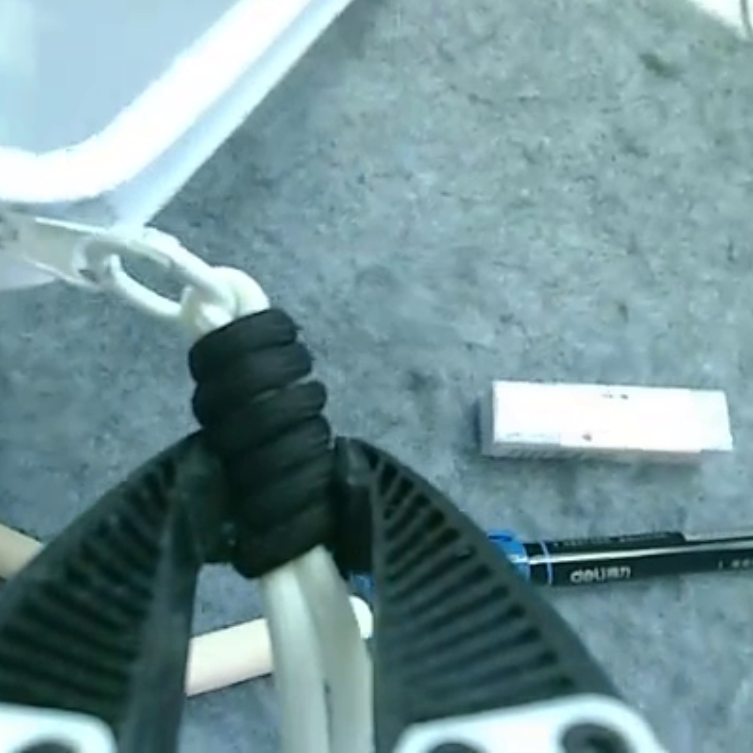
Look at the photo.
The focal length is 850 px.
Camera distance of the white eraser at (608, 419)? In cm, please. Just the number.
21.1
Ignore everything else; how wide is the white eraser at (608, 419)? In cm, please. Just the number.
1.8
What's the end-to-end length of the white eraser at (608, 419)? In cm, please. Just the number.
6.1
